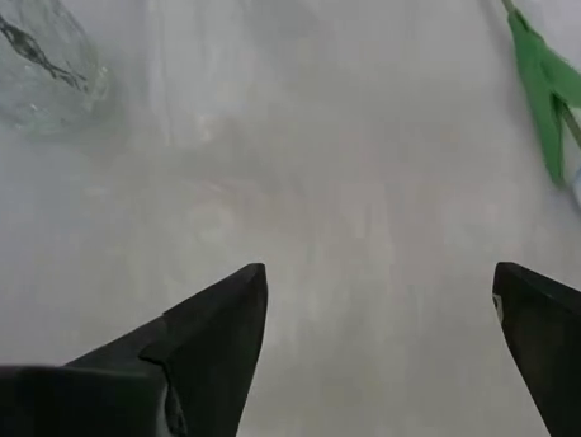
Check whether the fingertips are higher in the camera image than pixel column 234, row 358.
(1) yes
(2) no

1

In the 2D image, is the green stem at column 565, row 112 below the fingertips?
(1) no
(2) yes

1

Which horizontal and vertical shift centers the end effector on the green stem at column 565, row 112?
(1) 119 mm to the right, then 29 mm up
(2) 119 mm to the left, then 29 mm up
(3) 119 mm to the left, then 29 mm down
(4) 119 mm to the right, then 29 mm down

1

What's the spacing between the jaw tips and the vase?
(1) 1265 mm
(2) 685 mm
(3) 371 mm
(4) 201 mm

4

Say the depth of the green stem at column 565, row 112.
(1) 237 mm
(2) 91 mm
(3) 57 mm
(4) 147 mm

1

